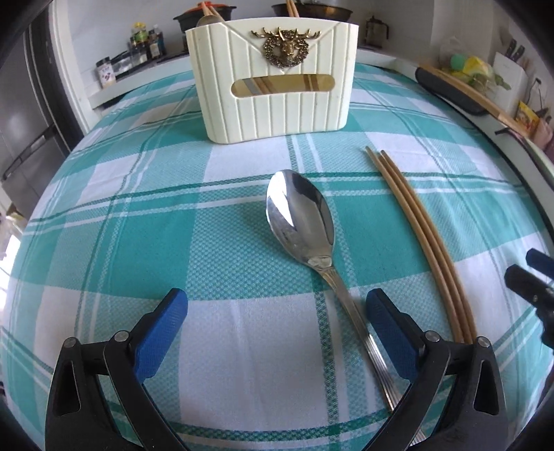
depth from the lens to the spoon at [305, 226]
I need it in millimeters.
123 mm or so.

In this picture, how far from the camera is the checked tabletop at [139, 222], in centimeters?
The depth is 14.8 cm.

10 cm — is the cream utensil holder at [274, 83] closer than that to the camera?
No

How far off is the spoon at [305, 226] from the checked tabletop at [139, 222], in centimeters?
Roughly 13.0 cm in a straight line.

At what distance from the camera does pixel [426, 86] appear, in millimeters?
Depth: 363 mm.

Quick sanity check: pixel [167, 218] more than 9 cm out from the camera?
Yes

